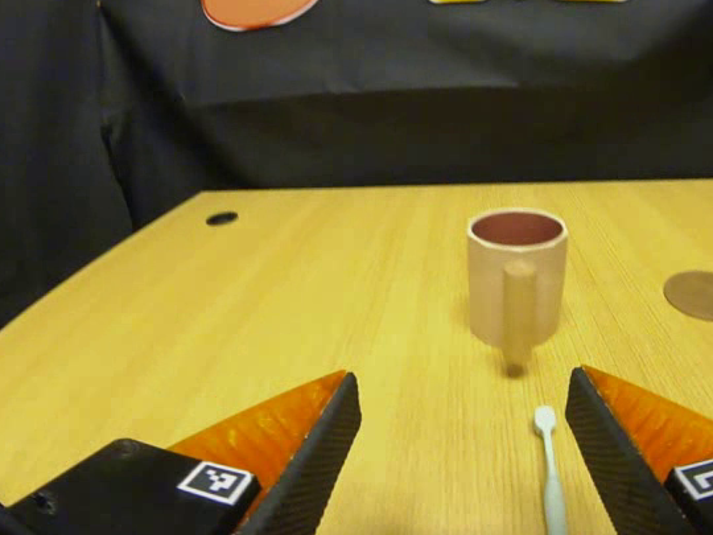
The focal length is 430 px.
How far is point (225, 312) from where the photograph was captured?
398mm

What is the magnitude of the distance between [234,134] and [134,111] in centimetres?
24.8

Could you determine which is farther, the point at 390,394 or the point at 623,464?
the point at 390,394

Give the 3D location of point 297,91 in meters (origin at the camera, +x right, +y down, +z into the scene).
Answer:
(-0.109, -0.315, 0.630)

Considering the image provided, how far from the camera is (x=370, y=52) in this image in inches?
22.81

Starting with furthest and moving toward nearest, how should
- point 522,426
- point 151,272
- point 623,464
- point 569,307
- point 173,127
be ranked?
point 173,127 > point 151,272 > point 569,307 > point 522,426 > point 623,464

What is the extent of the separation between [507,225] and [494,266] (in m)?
0.056

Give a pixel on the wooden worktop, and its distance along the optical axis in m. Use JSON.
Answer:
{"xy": [180, 315], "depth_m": 0.399}

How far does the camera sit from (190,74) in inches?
25.62

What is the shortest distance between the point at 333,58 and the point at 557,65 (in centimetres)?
35.5

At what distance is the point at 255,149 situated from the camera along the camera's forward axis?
2.279 feet

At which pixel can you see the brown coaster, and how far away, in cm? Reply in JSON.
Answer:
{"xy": [707, 296], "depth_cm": 28.5}

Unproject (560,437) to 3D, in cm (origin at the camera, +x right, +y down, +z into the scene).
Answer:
(11.5, 12.4, 21.8)

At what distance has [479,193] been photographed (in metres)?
0.592

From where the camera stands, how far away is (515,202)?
1.780ft

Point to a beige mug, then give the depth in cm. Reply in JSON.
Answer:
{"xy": [518, 276], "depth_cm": 23.2}

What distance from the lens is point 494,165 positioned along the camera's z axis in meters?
0.616

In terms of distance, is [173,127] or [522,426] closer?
[522,426]

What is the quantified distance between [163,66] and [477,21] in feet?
1.871

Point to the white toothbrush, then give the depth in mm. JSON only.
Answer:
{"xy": [553, 513], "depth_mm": 170}

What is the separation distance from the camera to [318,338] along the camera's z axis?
347 mm
